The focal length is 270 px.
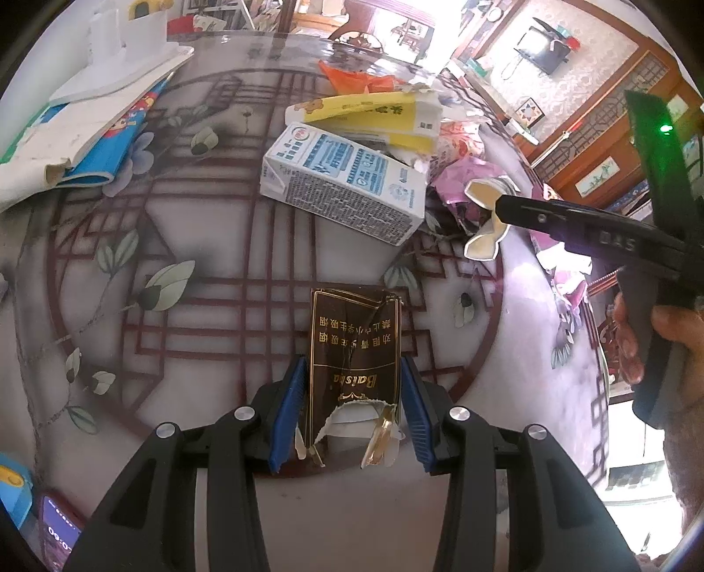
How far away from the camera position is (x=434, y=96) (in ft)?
0.476

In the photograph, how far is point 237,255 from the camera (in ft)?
0.515

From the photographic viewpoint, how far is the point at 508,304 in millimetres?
225

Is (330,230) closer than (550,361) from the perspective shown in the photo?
Yes

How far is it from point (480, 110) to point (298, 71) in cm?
41.2

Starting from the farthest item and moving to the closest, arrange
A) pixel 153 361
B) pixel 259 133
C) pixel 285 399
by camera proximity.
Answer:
1. pixel 259 133
2. pixel 153 361
3. pixel 285 399

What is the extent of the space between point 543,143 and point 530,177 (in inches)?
92.37

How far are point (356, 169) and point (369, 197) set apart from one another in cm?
2.3

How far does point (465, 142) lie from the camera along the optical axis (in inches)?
9.42

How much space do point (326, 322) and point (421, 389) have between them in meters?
0.054

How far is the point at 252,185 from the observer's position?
0.585ft

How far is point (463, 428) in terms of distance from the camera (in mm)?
69

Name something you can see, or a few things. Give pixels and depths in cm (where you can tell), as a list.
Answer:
- phone [57,537]
- white-and-blue milk carton [347,185]: 15.6 cm
- torn brown cigarette pack [354,343]: 12.7 cm
- patterned glass table [198,308]
- yellow box [374,110]: 15.8 cm

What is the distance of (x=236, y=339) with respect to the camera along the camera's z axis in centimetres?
14.0

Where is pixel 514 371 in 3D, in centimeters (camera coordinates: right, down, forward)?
(14.1, 6.5, 20.0)

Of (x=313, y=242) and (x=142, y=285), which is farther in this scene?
(x=313, y=242)

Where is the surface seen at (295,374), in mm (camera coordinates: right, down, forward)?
(-23, 31, 103)

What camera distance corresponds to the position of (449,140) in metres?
0.221
